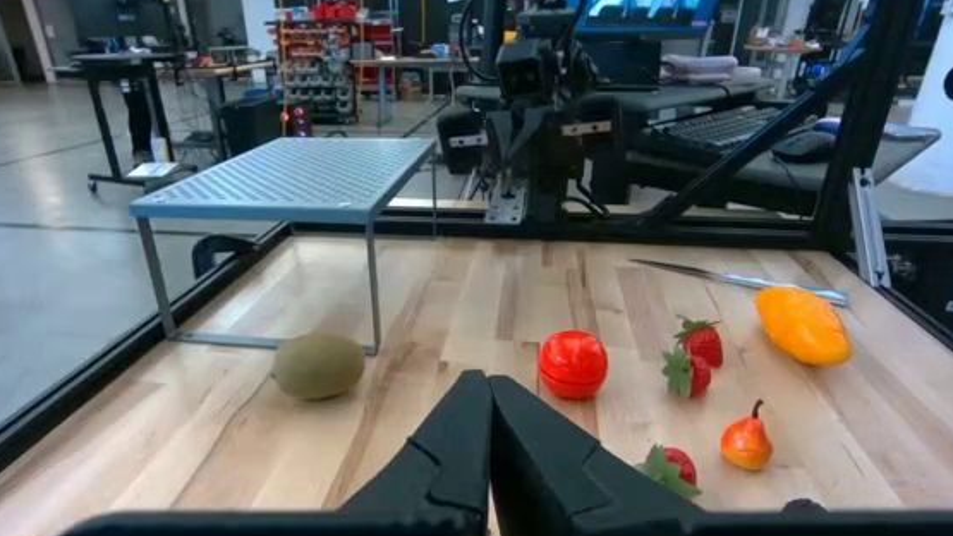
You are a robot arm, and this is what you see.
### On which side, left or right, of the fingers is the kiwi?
Left.

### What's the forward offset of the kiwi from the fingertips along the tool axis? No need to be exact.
258 millimetres.

